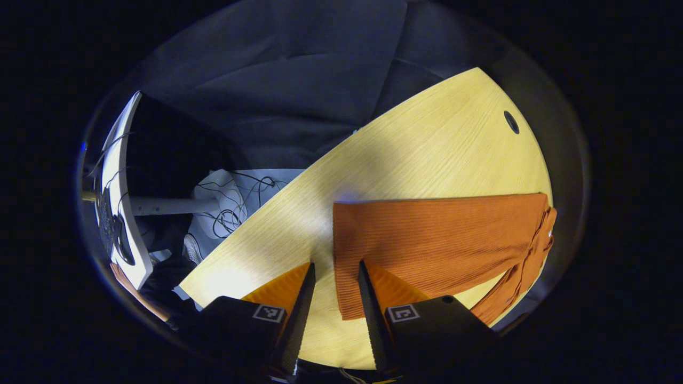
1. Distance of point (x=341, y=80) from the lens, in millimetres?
443
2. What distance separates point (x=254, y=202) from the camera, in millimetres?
1044
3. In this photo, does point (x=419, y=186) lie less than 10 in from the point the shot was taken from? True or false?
true
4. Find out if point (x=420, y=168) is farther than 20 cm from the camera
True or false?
false
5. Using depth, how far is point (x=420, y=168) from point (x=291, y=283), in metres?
0.154
